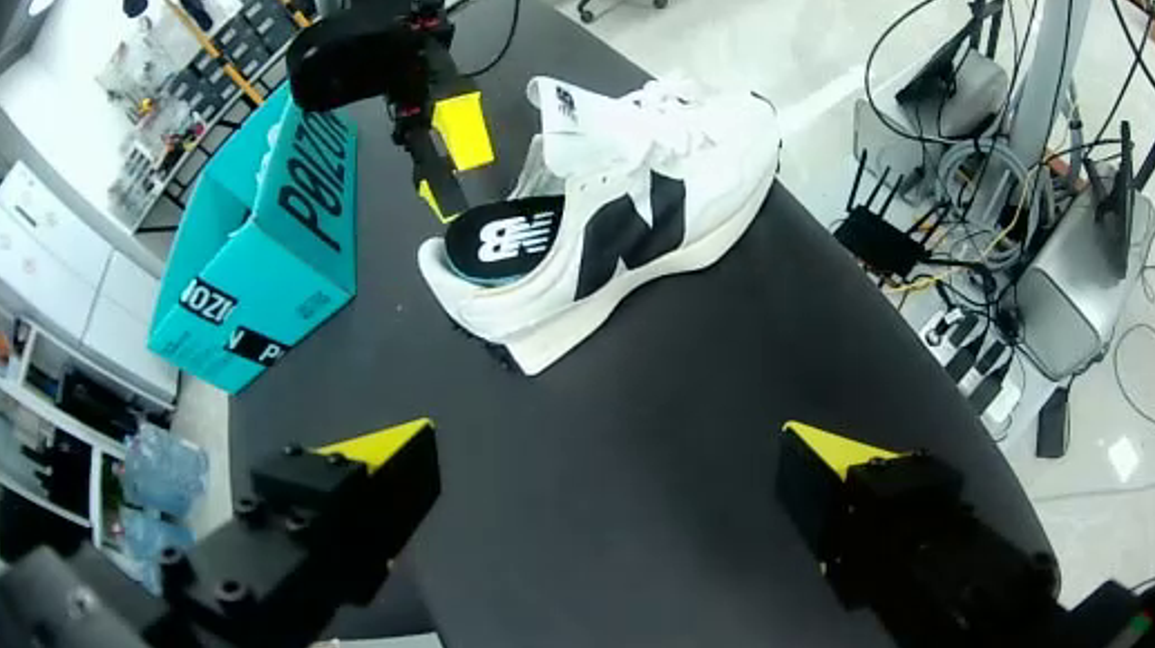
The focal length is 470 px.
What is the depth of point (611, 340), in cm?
34.4
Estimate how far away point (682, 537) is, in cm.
25.4
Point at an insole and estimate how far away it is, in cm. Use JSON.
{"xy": [497, 242], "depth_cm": 30.3}
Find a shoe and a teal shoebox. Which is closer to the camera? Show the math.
Shoe: pixel (662, 170), depth ~ 31.4 cm
Teal shoebox: pixel (260, 271), depth ~ 39.6 cm
Depths: 31.4 < 39.6
Closer: shoe
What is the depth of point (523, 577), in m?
0.270
